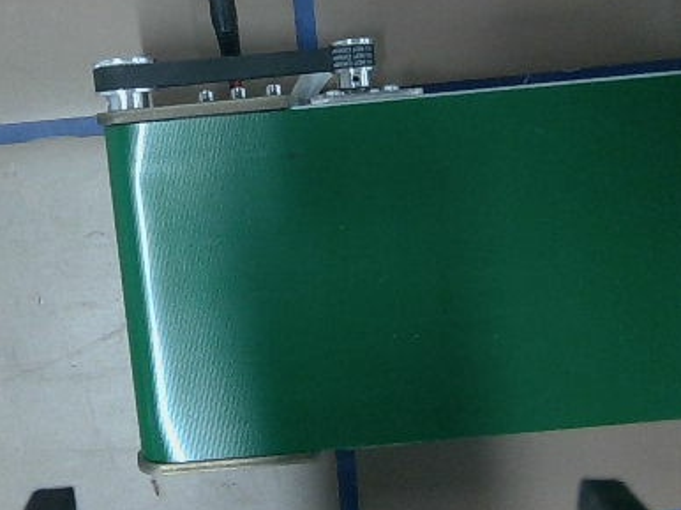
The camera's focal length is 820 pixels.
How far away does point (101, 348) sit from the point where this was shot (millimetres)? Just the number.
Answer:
421
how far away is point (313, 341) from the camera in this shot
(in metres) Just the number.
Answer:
0.355
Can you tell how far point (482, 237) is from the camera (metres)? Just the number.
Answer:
0.354
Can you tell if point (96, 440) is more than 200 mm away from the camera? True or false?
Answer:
true
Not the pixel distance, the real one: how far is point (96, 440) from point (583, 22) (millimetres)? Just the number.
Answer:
328
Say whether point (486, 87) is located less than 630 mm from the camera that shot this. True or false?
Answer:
true
